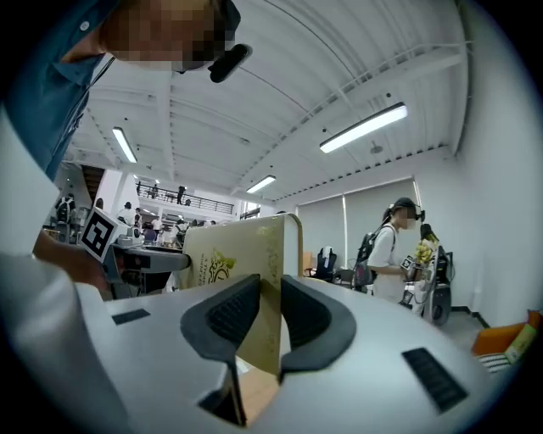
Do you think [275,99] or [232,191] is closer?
[275,99]

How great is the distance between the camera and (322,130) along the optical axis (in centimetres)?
162.7

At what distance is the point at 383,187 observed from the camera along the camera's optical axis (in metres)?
2.303

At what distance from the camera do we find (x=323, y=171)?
2.803 meters

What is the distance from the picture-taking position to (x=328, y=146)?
4.964ft

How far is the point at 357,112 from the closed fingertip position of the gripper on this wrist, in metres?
2.057

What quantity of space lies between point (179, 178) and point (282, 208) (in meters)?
3.618

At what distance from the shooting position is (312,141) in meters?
1.897

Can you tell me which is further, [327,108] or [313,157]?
[313,157]

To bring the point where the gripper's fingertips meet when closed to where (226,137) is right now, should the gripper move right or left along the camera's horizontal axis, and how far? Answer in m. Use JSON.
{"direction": "left", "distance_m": 0.801}

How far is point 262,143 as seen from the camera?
2.064 metres

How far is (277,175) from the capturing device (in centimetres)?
311.8

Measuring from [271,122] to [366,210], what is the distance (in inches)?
106.41

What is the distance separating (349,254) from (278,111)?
3248 millimetres

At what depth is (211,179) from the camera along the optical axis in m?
3.481

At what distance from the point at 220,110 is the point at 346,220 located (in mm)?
3420

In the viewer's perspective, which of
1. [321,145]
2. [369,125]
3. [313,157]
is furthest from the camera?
[313,157]

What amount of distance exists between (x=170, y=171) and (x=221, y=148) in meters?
1.704

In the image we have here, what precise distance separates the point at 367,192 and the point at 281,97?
2690 mm

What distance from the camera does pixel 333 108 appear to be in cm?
119.9

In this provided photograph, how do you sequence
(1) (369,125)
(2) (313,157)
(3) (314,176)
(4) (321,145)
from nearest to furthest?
(1) (369,125) < (4) (321,145) < (2) (313,157) < (3) (314,176)

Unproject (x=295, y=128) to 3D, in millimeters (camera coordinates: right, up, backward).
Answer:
(321, 1308, -1694)

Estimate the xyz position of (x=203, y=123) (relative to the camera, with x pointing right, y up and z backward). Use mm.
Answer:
(-1093, 1418, -1568)

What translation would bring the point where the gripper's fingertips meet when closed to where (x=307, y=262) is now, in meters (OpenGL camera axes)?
(0.933, -1.258, -3.280)

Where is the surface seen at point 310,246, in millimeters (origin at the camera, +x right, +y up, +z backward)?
(1087, -939, -3750)

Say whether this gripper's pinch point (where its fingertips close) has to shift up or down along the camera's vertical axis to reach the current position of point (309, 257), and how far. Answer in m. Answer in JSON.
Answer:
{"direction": "down", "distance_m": 1.119}
